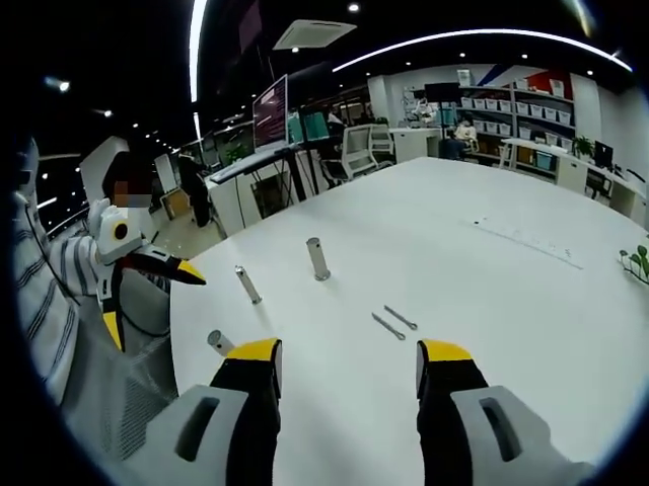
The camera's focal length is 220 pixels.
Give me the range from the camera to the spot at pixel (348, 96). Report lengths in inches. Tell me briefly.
The range from the camera to the spot at pixel (348, 96) is 191.9 inches.
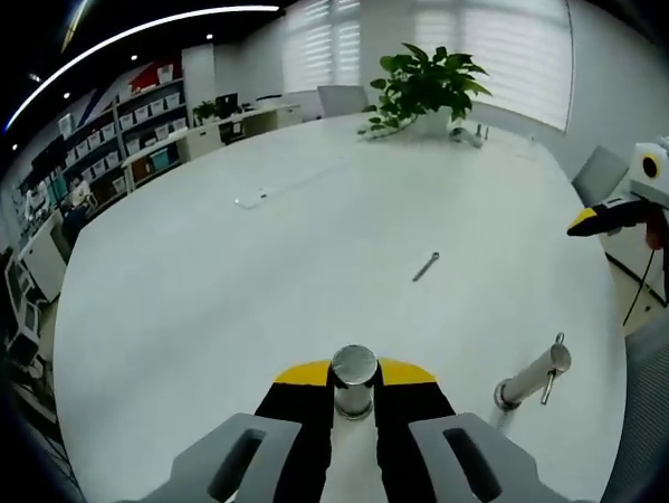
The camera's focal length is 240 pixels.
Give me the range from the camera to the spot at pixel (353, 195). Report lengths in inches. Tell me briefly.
The range from the camera to the spot at pixel (353, 195) is 14.4 inches.
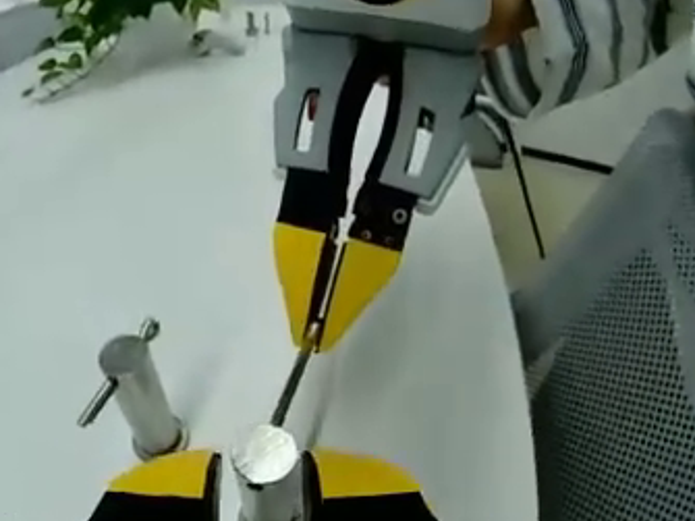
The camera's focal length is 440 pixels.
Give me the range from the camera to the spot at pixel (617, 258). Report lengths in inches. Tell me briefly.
The range from the camera to the spot at pixel (617, 258) is 8.7 inches.
